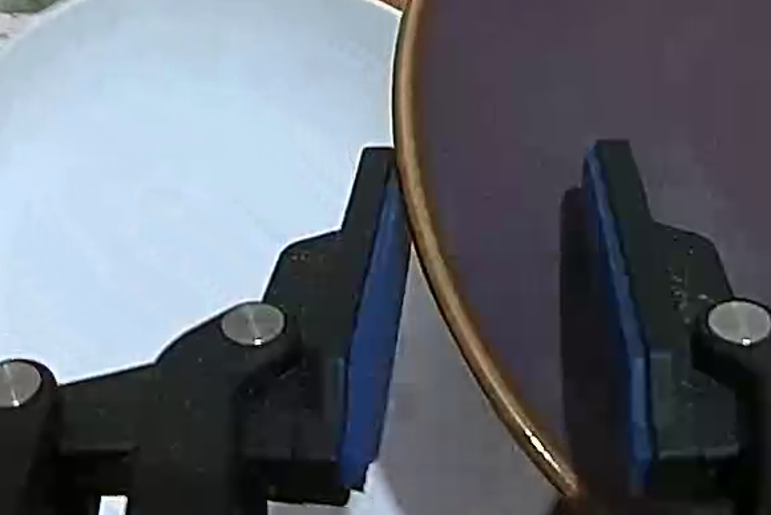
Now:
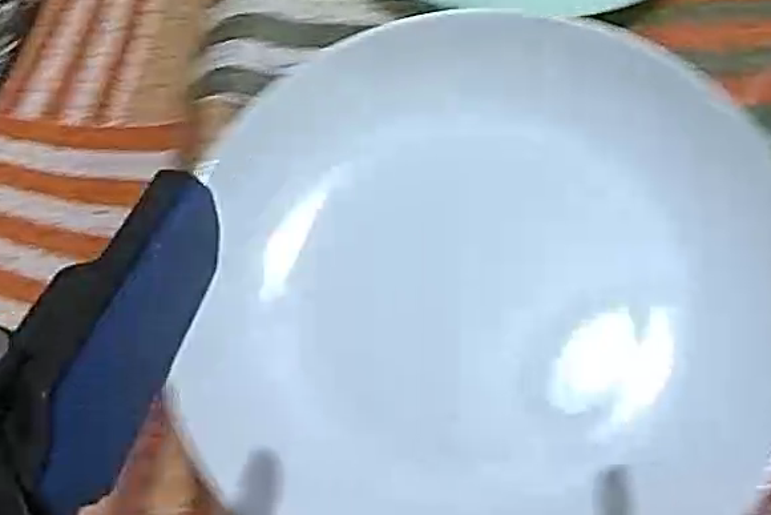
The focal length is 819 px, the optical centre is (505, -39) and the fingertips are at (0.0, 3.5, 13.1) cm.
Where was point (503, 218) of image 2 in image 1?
[216, 210]
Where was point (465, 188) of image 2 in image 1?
[177, 175]
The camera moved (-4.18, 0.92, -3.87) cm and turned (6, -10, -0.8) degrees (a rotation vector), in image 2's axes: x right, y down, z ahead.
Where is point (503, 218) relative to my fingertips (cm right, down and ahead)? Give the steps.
In image 1: (216, 210)
Lens distortion: too large to triangulate
Depth by eye: about 25.1 cm
Right of the camera: about -0.1 cm
Down from the camera: about 8.2 cm
From the fingertips = (right, down, depth) - fingertips = (-0.1, 8.2, 25.1) - (0.0, 3.5, 13.1) = (-0.1, 4.7, 12.0) cm
Between the fingers? no
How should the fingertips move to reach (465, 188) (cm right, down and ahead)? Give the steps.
In image 1: (177, 175)
Lens distortion: too large to triangulate
Depth by eye: about 25.7 cm
Right of the camera: about -1.3 cm
Down from the camera: about 7.3 cm
From the fingertips = (right, down, depth) - fingertips = (-1.3, 7.3, 25.7) - (0.0, 3.5, 13.1) = (-1.3, 3.8, 12.6) cm
Between the fingers? no
